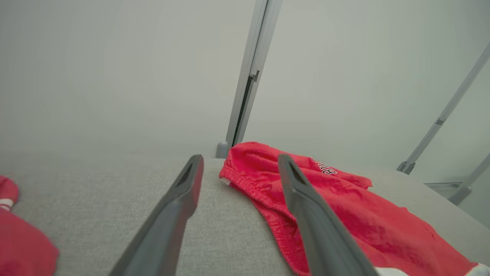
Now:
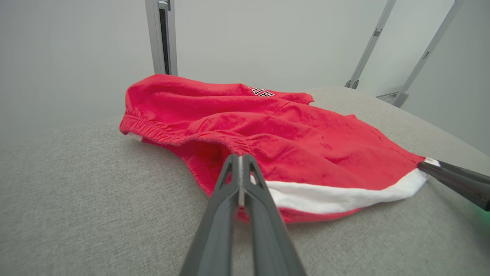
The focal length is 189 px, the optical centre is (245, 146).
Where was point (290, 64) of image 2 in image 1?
[345, 137]
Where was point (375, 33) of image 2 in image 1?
[438, 122]
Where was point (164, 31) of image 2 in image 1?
[246, 94]
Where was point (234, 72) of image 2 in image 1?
[292, 134]
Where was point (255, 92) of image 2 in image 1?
[320, 167]
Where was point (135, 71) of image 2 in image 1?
[216, 119]
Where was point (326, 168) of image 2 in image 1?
[385, 258]
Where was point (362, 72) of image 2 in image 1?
[420, 156]
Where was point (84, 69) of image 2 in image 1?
[181, 111]
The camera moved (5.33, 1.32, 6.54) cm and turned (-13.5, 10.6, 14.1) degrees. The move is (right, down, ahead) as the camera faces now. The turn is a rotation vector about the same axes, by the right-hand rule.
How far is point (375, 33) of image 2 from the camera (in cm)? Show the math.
In image 1: (438, 122)
Lens distortion: too large to triangulate
Depth ≈ 91.3 cm
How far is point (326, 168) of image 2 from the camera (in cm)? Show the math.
In image 1: (385, 258)
Lens distortion: too large to triangulate
Depth ≈ 17.0 cm
